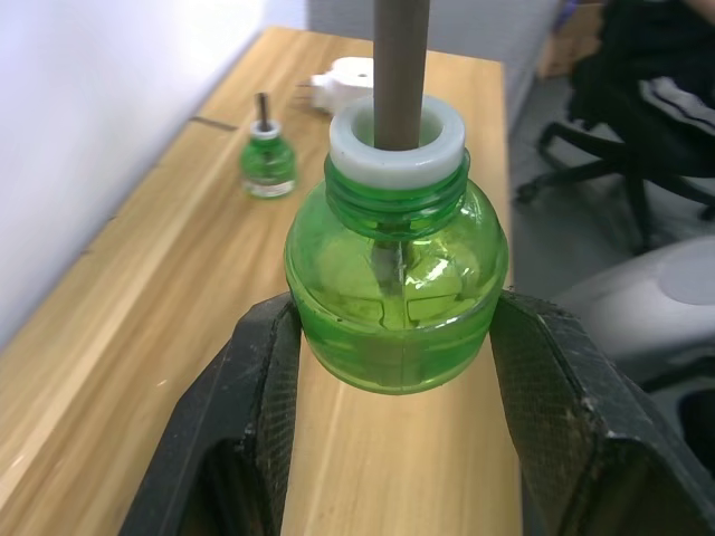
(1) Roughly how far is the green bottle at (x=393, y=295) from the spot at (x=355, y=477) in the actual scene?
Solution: Roughly 16.0 centimeters.
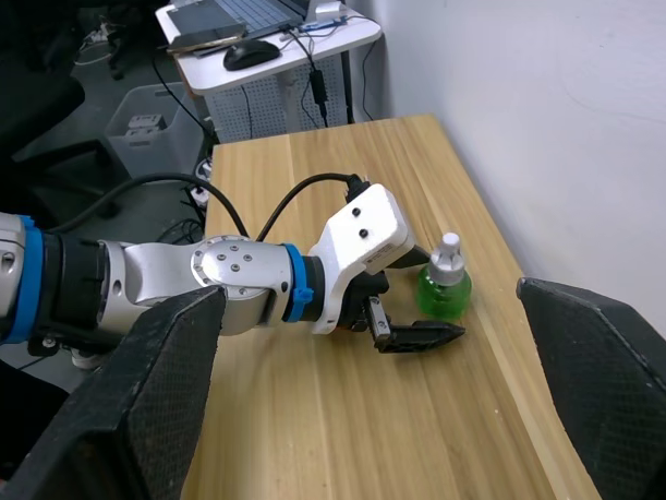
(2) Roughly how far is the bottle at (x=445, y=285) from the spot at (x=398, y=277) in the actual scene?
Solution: Roughly 6.5 centimeters.
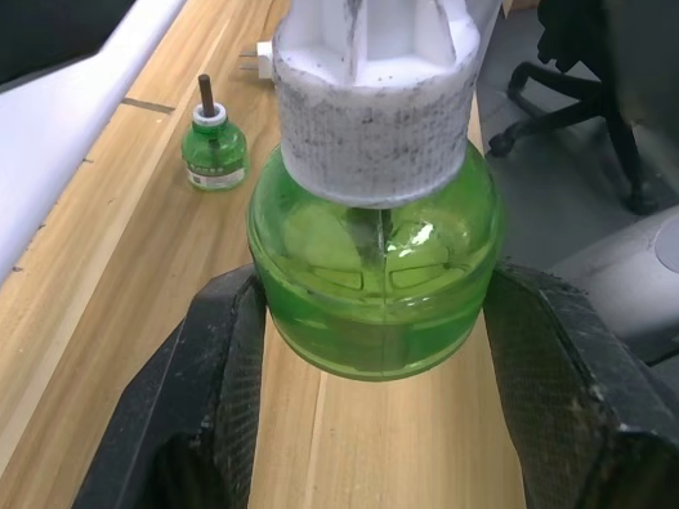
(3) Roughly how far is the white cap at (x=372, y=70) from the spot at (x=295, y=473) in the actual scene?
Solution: Roughly 21.0 centimeters.
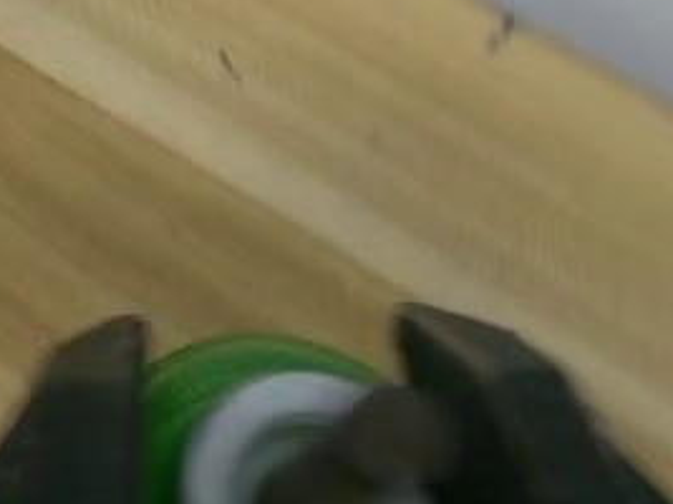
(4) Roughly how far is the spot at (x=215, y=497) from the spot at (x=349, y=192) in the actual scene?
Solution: Roughly 8.8 centimeters.
